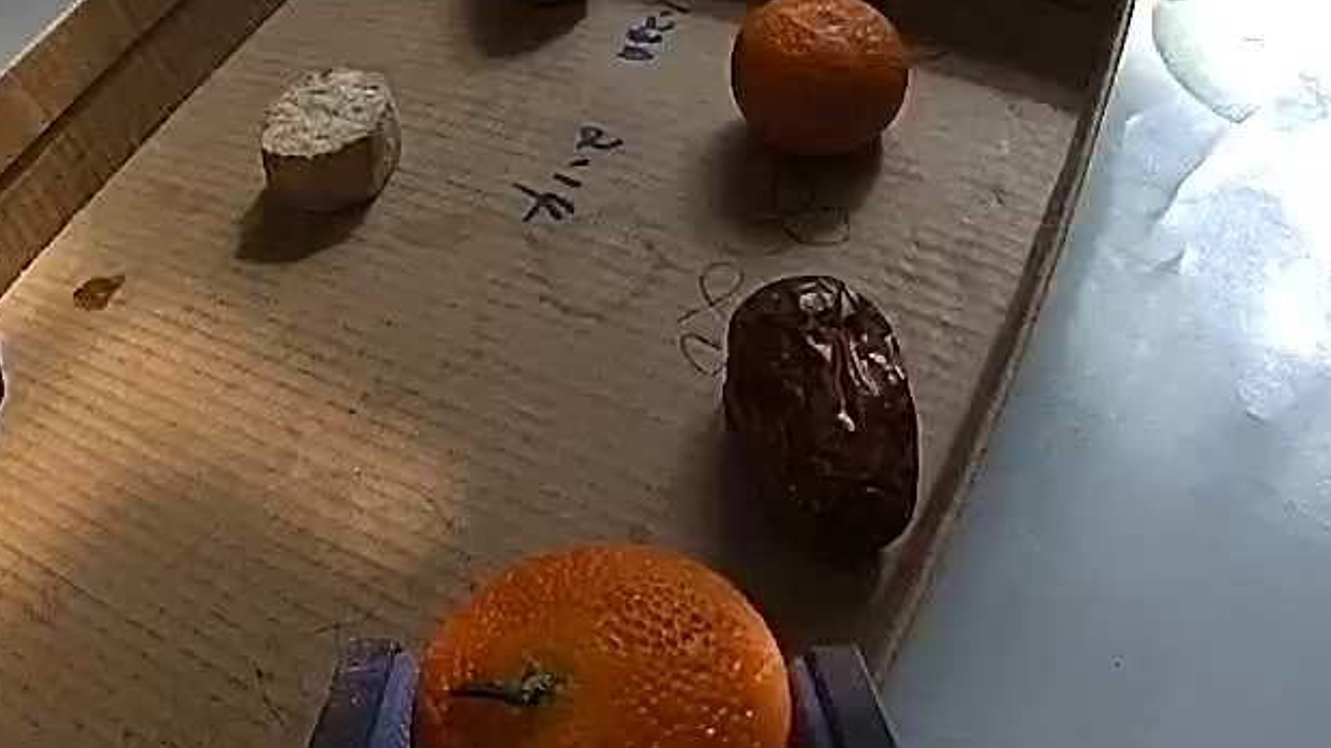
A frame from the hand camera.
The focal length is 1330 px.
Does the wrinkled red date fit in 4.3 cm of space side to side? Yes.
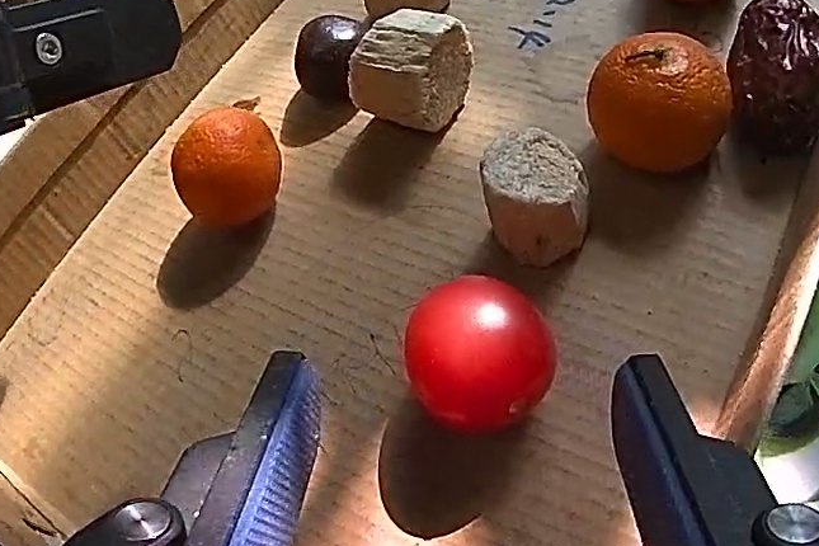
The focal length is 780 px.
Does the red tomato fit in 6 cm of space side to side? Yes.
